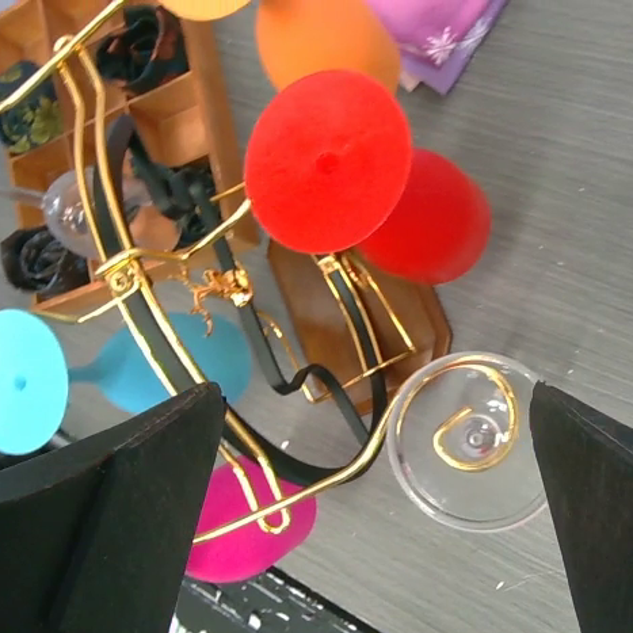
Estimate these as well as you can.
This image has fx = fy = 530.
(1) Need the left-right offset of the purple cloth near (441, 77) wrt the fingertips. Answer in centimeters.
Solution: right: 5.4 centimeters
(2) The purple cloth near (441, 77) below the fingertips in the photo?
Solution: no
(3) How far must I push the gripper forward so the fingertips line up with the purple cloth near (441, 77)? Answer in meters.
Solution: 0.386 meters
